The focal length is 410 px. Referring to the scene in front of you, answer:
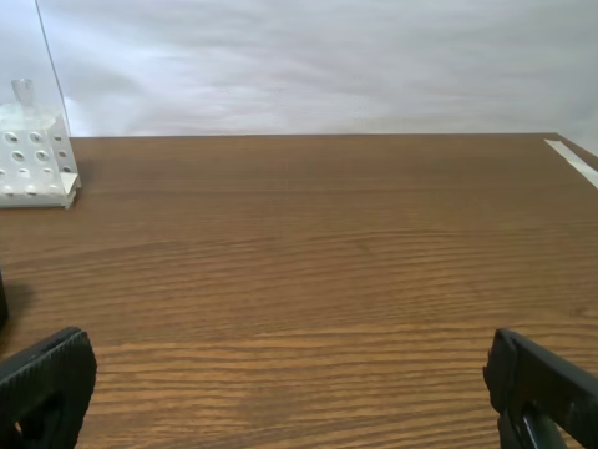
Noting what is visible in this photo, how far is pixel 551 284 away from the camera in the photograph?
14.93 inches

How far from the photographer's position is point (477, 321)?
336mm

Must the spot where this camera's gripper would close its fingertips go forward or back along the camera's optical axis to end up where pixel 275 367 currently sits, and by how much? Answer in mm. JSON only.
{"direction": "forward", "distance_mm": 188}

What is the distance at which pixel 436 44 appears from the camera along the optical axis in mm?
589

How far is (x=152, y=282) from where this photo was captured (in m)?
0.345

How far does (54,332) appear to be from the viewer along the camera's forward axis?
29.5cm

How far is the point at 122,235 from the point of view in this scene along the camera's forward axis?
0.396 m

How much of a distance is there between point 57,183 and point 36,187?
0.075 ft

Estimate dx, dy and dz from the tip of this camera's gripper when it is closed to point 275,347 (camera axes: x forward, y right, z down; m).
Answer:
(0.202, -0.016, 0.061)

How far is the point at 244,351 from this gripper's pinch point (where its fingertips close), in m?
0.210

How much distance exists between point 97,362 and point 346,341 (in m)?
0.236

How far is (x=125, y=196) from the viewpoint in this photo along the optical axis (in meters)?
0.455

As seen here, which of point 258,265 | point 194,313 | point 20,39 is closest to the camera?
point 194,313

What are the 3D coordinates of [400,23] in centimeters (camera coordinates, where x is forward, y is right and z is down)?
(56.4, 14.0, -27.7)

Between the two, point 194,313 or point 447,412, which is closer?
point 447,412

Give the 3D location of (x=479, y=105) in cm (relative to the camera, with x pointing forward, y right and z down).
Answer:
(65.9, 28.9, -19.1)

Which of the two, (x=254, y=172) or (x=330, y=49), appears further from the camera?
(x=330, y=49)

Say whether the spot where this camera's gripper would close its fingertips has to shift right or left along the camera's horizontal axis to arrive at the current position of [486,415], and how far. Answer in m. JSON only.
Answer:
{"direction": "right", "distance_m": 0.124}

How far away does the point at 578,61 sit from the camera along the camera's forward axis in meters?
0.645

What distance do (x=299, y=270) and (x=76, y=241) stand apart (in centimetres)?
21.6

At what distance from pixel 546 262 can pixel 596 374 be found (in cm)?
13.4

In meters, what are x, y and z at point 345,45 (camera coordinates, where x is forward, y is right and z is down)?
(0.569, 0.065, -0.249)

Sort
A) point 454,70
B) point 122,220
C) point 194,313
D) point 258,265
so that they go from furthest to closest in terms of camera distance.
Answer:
point 454,70, point 122,220, point 258,265, point 194,313

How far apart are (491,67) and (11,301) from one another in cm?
67.7

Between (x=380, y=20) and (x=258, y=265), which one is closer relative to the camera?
(x=258, y=265)

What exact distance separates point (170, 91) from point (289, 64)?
0.172m

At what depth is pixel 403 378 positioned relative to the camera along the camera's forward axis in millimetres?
285
